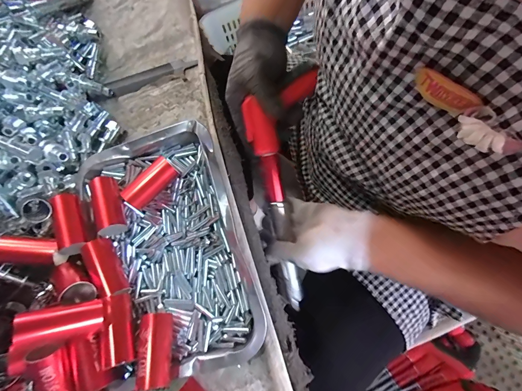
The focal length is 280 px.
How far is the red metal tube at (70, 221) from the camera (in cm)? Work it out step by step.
Edges: (61, 193), (75, 254)
True size ≈ 6.9 cm
Size in pixels = √((75 − 61)² + (254 − 193)²) = 63 px
Depth = focal length × true size ÷ size in pixels = 280 × 6.9 ÷ 63 = 30.7 cm
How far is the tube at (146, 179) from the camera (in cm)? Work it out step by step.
Edges: (128, 203), (171, 164)
True size ≈ 6.6 cm
Size in pixels = √((171 − 128)² + (203 − 164)²) = 58 px
Depth = focal length × true size ÷ size in pixels = 280 × 6.6 ÷ 58 = 31.9 cm
